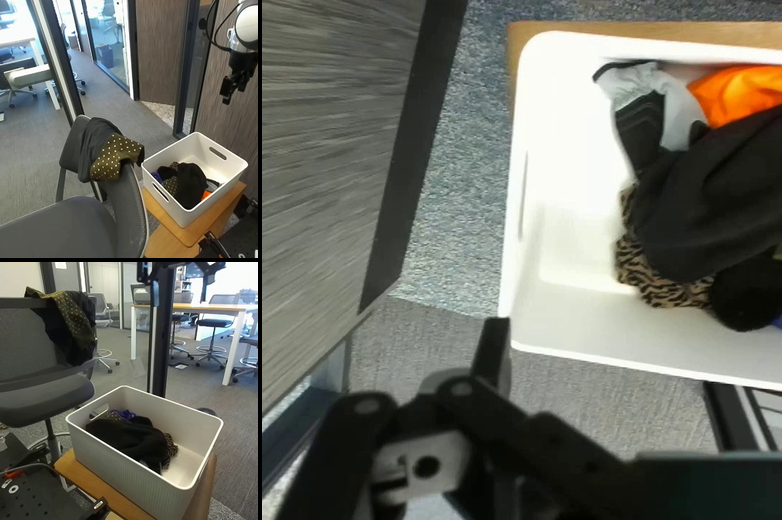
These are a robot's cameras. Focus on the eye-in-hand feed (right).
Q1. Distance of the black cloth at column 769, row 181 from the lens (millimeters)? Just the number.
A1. 481

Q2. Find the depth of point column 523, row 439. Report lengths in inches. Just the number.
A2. 3.6

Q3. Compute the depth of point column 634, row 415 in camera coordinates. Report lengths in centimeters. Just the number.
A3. 158.7

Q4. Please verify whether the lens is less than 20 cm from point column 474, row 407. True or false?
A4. True

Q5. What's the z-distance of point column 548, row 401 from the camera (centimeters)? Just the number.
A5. 161.0

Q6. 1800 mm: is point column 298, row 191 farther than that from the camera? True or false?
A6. False

